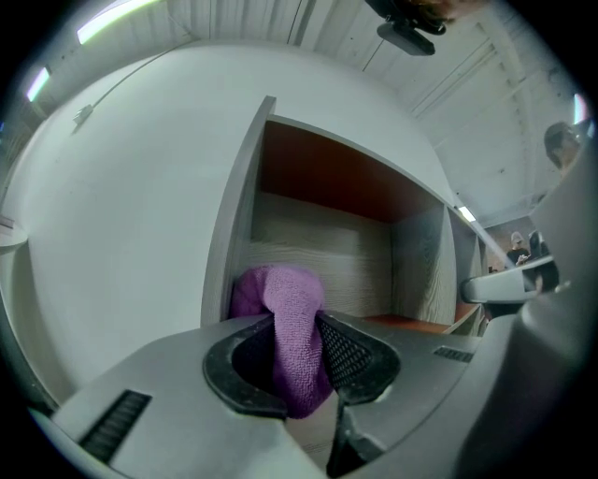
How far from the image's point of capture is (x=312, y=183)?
199mm

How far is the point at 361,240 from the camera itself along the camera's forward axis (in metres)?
0.269

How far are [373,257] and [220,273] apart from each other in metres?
0.281

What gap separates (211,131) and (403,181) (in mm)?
371

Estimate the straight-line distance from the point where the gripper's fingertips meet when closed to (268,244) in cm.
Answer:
12.7

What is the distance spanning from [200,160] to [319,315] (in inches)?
12.27

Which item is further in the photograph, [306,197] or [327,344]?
[306,197]

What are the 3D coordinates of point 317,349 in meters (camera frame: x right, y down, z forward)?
(0.013, 0.075, 0.081)

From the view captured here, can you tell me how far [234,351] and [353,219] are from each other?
0.282m

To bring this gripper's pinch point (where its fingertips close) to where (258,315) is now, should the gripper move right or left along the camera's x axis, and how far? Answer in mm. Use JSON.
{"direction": "left", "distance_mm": 35}

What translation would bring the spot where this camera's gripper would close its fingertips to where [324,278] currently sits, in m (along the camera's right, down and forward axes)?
(0.036, 0.012, 0.120)

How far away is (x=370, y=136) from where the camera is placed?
378 millimetres

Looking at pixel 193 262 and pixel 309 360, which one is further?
pixel 193 262

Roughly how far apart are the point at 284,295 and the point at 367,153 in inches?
6.30

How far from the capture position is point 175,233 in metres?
0.183

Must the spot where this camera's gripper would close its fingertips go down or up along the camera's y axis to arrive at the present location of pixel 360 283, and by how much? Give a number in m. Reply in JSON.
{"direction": "down", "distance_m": 0.032}

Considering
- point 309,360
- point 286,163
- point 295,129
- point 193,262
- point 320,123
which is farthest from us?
point 320,123

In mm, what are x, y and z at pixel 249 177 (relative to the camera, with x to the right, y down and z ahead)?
(-44, -56, 117)

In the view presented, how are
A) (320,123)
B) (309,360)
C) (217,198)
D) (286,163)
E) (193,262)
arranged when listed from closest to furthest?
1. (309,360)
2. (286,163)
3. (193,262)
4. (217,198)
5. (320,123)

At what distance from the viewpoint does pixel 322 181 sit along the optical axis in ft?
0.629

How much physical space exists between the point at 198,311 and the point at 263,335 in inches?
6.90

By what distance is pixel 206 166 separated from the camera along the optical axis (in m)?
0.217

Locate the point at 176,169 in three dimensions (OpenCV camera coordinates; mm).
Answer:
(-229, -130, 198)

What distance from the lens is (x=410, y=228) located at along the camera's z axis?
24.7 cm

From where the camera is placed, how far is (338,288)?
0.233 meters

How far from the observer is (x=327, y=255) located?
0.240 m

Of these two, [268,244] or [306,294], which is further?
[268,244]
